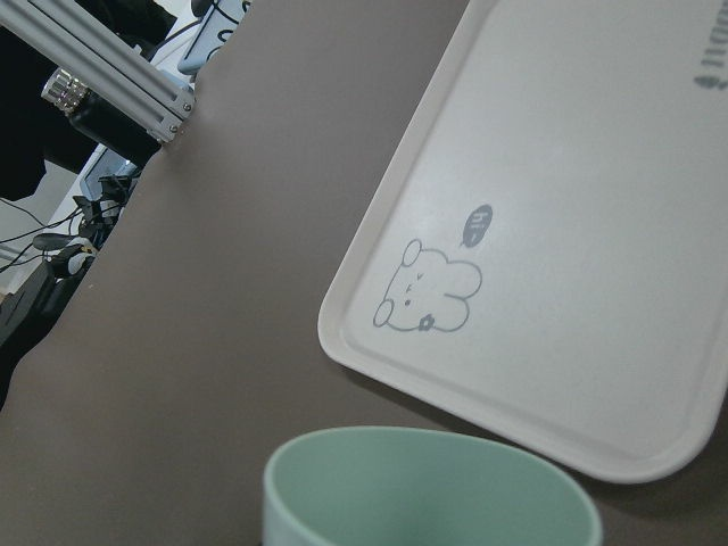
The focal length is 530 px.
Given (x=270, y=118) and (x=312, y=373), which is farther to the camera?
(x=270, y=118)

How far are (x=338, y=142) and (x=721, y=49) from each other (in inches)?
10.61

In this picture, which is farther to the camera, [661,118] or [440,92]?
[440,92]

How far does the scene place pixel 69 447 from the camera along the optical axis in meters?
0.485

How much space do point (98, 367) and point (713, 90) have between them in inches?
21.18

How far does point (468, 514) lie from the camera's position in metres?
0.163

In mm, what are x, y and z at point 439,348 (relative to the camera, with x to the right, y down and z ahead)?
(41, 39, 287)

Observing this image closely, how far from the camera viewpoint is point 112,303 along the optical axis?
0.566m

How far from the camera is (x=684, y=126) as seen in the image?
0.848 feet

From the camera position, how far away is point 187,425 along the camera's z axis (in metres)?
0.394

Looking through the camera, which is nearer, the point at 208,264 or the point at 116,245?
the point at 208,264

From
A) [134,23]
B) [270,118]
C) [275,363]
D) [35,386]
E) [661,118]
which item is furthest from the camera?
[134,23]

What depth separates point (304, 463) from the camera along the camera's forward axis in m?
0.159

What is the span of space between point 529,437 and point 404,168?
0.204 m

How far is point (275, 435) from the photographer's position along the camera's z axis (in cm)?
33.5

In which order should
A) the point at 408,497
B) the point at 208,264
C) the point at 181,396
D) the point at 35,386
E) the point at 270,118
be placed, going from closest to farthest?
the point at 408,497
the point at 181,396
the point at 208,264
the point at 270,118
the point at 35,386

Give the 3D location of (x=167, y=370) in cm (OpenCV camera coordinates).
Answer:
(-16.5, 7.9, 44.3)

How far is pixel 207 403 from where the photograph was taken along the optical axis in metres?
0.391

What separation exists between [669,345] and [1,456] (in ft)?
2.096

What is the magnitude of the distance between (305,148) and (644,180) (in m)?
0.291

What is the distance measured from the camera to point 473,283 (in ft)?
0.961

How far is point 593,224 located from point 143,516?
35.4cm

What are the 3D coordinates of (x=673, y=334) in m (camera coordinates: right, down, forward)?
(0.129, 0.025, 0.220)
